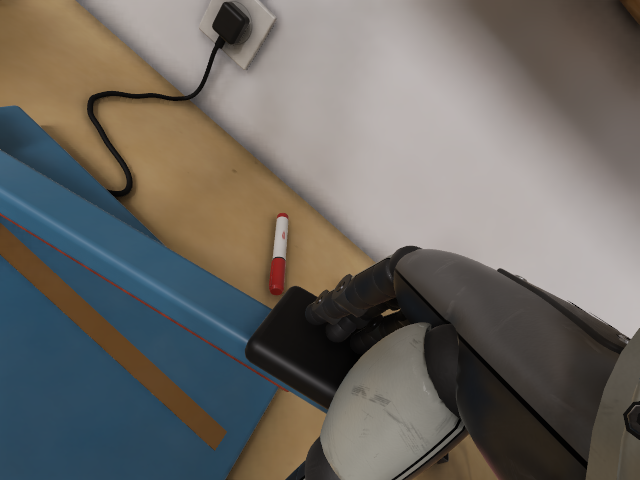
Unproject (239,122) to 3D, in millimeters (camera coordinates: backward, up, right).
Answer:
(-573, 186, -127)

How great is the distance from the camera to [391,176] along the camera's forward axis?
554 millimetres

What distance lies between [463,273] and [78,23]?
25.27 inches

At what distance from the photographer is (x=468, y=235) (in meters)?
0.57

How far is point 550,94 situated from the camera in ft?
1.46

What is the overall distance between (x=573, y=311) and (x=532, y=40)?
47.8cm

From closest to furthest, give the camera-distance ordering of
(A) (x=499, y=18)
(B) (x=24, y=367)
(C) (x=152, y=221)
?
(B) (x=24, y=367), (C) (x=152, y=221), (A) (x=499, y=18)

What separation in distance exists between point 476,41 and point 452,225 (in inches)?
10.03

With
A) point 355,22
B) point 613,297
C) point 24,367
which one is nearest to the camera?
point 24,367

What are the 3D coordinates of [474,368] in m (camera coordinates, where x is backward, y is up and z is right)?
(-0.063, -0.022, 0.027)

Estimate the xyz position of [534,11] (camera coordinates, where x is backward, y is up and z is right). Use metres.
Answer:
(-0.409, 0.258, 0.242)

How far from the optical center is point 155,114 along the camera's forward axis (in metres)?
0.50

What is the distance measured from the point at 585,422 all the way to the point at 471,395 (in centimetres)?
1.7

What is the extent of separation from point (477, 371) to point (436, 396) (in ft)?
0.04

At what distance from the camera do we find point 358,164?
0.56 m

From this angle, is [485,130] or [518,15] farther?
[485,130]

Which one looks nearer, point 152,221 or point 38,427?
point 38,427

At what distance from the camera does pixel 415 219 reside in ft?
1.91

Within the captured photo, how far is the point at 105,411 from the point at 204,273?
123 millimetres

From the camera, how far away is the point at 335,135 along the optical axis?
543mm

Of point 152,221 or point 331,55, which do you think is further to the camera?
point 331,55

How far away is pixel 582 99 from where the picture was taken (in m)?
0.44

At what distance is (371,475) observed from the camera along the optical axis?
75mm
